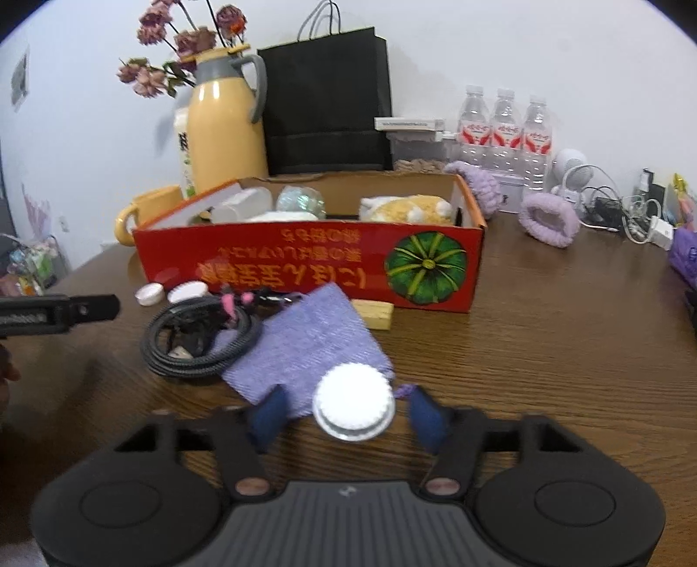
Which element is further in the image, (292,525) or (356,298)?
(356,298)

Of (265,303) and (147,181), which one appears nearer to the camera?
(265,303)

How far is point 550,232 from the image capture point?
1.185 feet

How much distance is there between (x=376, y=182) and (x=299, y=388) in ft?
1.079

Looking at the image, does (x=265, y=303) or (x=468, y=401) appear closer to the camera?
(x=468, y=401)

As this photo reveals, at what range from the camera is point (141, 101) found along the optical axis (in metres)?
0.679

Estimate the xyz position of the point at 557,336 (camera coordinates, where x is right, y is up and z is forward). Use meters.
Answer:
(0.161, -0.017, 0.213)

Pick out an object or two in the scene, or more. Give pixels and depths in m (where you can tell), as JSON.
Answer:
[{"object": "coiled black cable", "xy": [196, 345]}, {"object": "small wooden block", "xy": [375, 314], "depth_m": 0.229}, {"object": "red cardboard box", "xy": [305, 257], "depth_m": 0.245}, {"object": "purple knitted pouch", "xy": [305, 340], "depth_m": 0.204}, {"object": "white ribbed cap", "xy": [354, 408], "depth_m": 0.150}]

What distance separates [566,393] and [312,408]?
0.156 meters

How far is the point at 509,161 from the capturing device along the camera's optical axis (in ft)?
1.662

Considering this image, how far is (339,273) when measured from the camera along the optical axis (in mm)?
247

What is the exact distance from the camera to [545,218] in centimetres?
36.2

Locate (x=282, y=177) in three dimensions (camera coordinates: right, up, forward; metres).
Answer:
(-0.098, 0.200, 0.437)

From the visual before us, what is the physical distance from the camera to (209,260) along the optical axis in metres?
0.267

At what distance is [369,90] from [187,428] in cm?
56.8

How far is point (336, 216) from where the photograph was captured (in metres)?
0.451

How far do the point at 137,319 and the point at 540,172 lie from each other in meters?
0.677

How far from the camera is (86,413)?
0.166m
